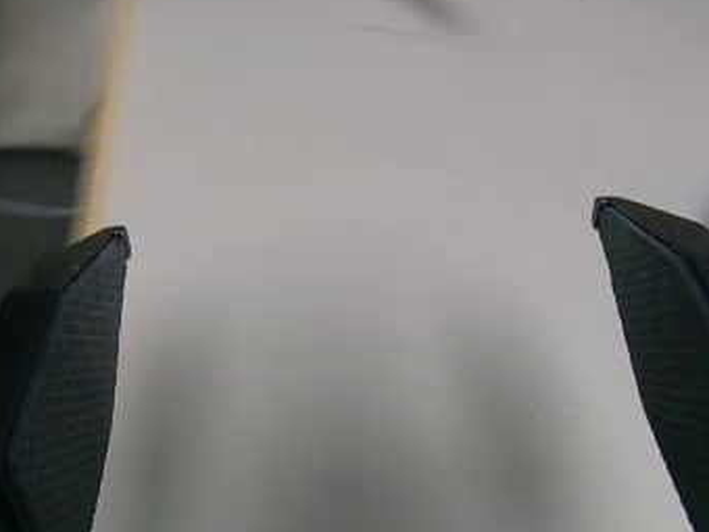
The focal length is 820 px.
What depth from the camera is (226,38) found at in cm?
30.9

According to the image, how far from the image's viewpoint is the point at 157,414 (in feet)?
0.635

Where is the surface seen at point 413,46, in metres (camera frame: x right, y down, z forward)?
(0.024, -0.089, 0.329)

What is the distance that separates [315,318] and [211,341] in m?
0.029

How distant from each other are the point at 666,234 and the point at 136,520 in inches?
4.87

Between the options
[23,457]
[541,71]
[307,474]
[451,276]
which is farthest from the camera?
[541,71]

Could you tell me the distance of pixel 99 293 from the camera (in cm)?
11.4

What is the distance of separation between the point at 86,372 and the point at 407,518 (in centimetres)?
10.3

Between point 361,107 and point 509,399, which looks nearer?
point 509,399

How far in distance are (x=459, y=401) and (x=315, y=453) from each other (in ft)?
0.135

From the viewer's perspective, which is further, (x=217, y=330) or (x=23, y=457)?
(x=217, y=330)

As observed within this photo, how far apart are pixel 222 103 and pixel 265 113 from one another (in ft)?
0.051

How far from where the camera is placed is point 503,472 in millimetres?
201

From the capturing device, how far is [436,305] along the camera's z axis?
233 millimetres

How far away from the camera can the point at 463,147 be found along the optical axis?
0.288m

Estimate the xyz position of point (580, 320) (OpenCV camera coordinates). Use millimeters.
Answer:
(64, 15, 239)

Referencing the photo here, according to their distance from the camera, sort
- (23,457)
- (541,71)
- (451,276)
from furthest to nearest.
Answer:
(541,71)
(451,276)
(23,457)

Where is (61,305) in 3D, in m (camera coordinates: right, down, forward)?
(-0.036, 0.005, 0.099)

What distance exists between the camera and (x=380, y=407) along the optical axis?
207 millimetres

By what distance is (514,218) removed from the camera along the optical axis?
0.266 metres

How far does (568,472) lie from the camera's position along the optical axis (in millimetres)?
204

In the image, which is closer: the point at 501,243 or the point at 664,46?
the point at 501,243

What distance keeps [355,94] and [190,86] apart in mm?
60
